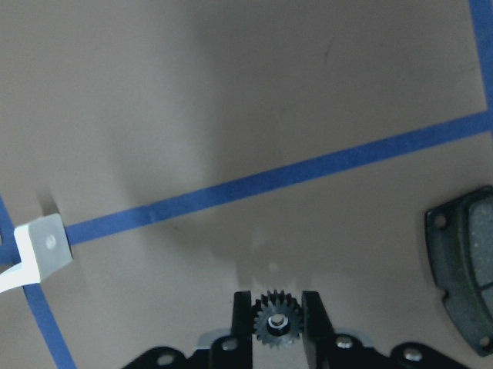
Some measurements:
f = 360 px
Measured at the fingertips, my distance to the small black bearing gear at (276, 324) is 12 mm.
